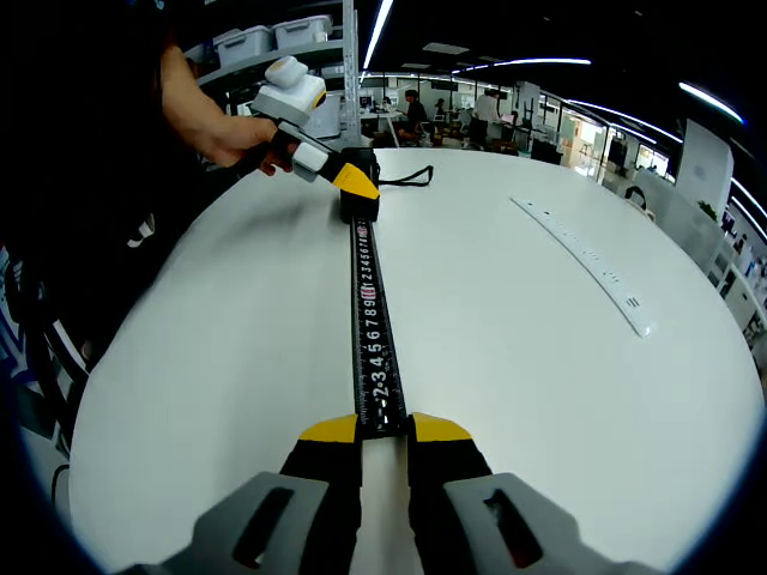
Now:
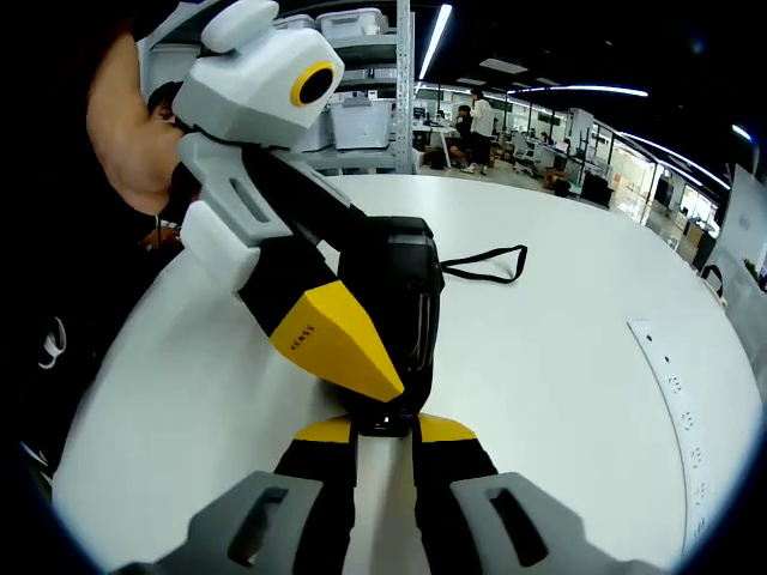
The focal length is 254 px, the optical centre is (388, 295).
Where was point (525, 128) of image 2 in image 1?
[472, 105]
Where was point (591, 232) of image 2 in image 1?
[498, 168]
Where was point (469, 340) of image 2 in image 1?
[398, 204]
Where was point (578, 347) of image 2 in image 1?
[465, 205]
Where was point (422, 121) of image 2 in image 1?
[369, 109]
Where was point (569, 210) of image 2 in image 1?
[485, 158]
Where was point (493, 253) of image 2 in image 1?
[413, 176]
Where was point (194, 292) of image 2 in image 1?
[233, 218]
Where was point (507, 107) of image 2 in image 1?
[453, 86]
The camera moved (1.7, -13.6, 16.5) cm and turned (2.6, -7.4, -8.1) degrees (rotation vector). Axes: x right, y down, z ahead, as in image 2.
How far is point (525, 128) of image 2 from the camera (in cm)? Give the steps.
Same point in image 1: (472, 105)
Lens distortion: too large to triangulate
Depth ≈ 418.7 cm
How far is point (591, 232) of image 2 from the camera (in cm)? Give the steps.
Same point in image 1: (498, 168)
Lens distortion: too large to triangulate
Depth ≈ 34.0 cm
